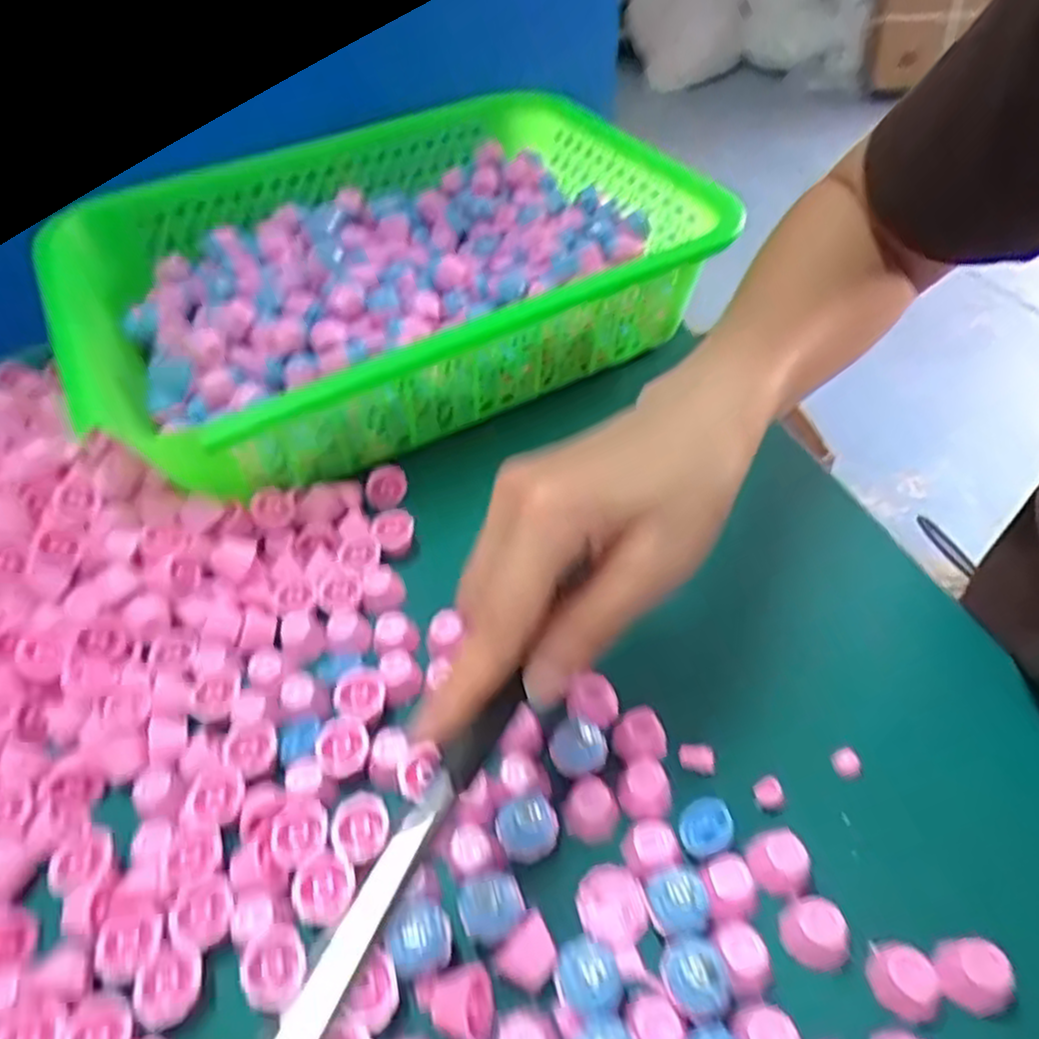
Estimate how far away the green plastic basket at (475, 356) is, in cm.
46.8
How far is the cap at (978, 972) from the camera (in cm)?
23.5
